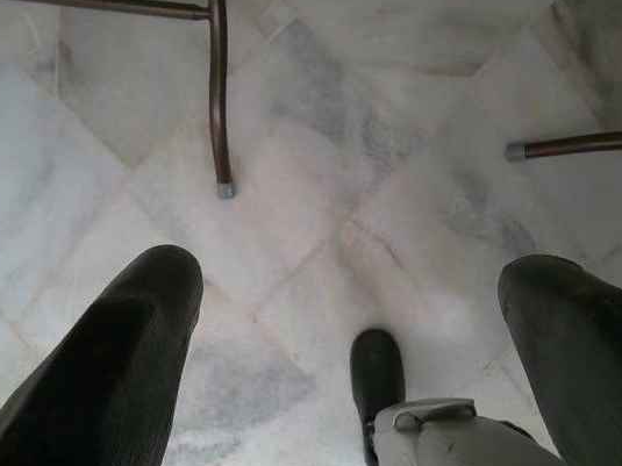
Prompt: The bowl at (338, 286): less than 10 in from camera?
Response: This photo doesn't show any bowl.

Prompt: Where in the image do you see the pale tiled floor, and how far from the camera (in inches)?
Response: (328, 121), 26 in

Prompt: Tell me the distance from the viewpoint to the point at (586, 23). Use inches. Roughly is fine.
Response: The z-distance from the camera to the point at (586, 23) is 26 in.

